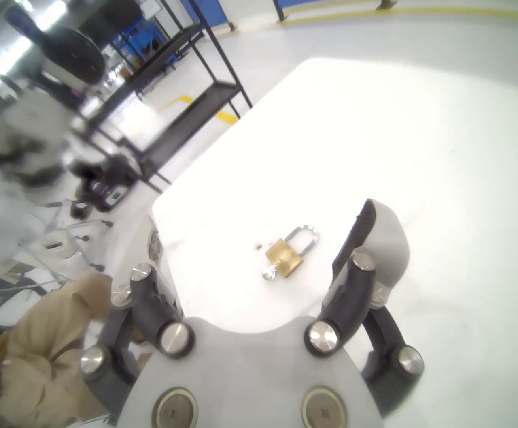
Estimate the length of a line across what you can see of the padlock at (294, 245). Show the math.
Real size: about 9.9 cm
Edges: (263, 277), (313, 227)
Size in the image = sqrt((313 - 263)^2 + (277 - 227)^2) = 71 px
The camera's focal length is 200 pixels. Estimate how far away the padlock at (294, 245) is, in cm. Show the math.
Depth = focal length * real size / size in the image = 200 * 9.9 / 71 = 27.9 cm
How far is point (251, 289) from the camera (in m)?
0.273
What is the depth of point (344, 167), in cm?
29.8
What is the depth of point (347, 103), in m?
0.357
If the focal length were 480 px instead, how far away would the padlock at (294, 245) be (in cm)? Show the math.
Depth = focal length * real size / size in the image = 480 * 9.9 / 71 = 66.9 cm
